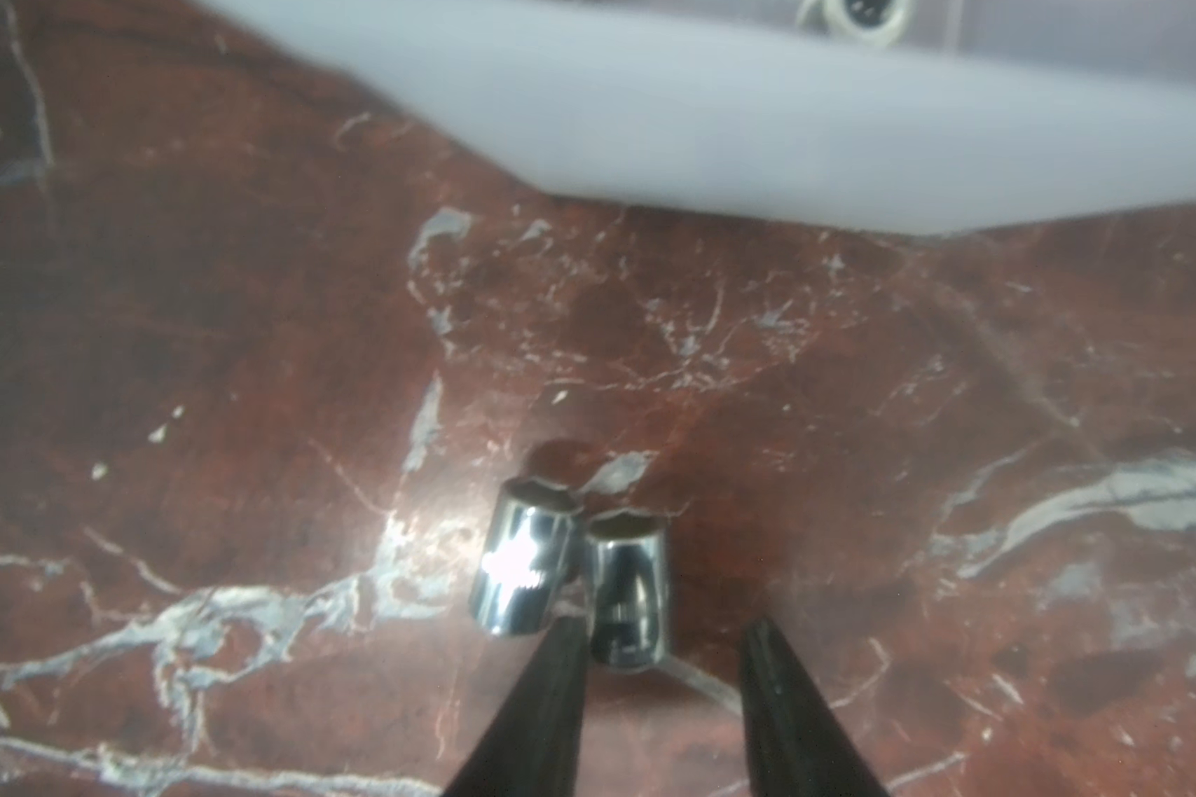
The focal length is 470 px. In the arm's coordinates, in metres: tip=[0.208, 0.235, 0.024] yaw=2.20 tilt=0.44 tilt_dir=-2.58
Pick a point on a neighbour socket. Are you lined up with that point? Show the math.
Neighbour socket: pixel (520, 566)
Going straight down, the gripper lands at: (662, 628)
Error right in the image ≈ -0.028 m
Error up in the image ≈ 0.014 m
Image right, in the arm's axes = (cos(yaw), sin(yaw)) = (cos(2.20), sin(2.20)) = (-0.589, 0.808)
Image up, in the arm's axes = (-sin(yaw), cos(yaw)) = (-0.808, -0.589)
Move = error right · image right + error up · image up = -0.028 · (-0.589, 0.808) + 0.014 · (-0.808, -0.589) = (0.005, -0.031) m
New position = tip + move = (0.208, 0.235) + (0.005, -0.031) = (0.213, 0.204) m
Distance to move = √(0.005² + (-0.031)²) = 0.031 m
Lined up (within 0.02 m)? 0.031 ≥ 0.02, so no
